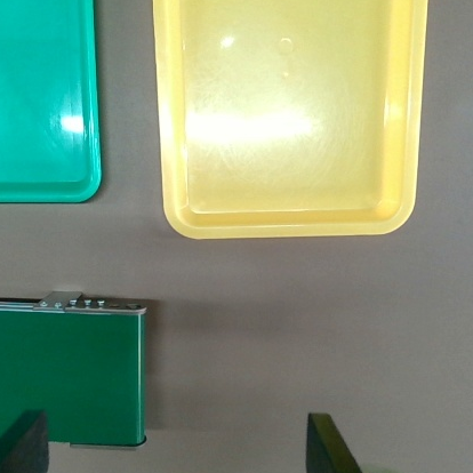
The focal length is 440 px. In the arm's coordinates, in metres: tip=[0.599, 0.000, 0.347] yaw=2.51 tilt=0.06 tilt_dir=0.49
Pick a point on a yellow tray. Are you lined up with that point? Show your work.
Yellow tray: pixel (290, 87)
Where the gripper would land: (206, 263)
Error right in the picture: about 0.092 m
Error up in the picture: about 0.189 m
Picture right, in the arm's axes = (cos(yaw), sin(yaw)) = (cos(2.51), sin(2.51)) = (-0.807, 0.590)
Picture up, in the arm's axes = (-sin(yaw), cos(yaw)) = (-0.590, -0.807)
Move = error right * picture right + error up * picture up = 0.092 * (-0.807, 0.590) + 0.189 * (-0.590, -0.807) = (-0.186, -0.098) m
Target = tip + move = (0.599, 0.000) + (-0.186, -0.098) = (0.413, -0.098) m
Length of the move = sqrt((-0.186)^2 + (-0.098)^2) = 0.210 m
Lined up (within 0.02 m)? 0.210 >= 0.02, so no
